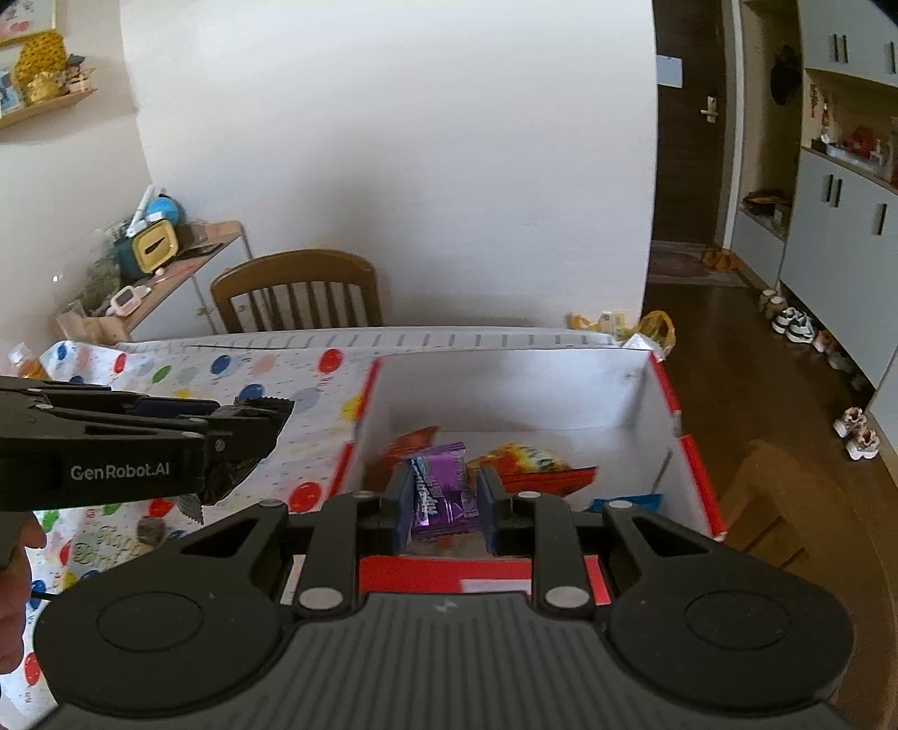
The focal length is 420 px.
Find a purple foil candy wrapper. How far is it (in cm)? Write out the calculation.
Location: (444, 500)
Edges: (431, 447), (447, 535)
Span in pixels = sqrt((447 - 431)^2 + (535 - 447)^2) = 89 px
Real span ≈ 3.0 cm
Distance = focal length * real span / span in pixels = 420 * 3.0 / 89 = 14.2 cm
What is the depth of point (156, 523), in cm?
36.7
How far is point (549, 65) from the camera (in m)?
0.84
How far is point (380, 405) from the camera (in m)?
0.41
